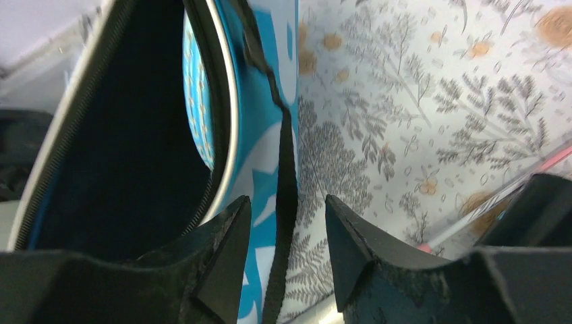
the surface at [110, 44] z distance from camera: 14.7 cm
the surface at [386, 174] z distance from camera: 28.2 cm
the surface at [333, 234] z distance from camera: 12.2 cm
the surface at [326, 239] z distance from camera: 28.8 cm
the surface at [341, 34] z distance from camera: 32.8 cm
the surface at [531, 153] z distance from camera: 24.6 cm
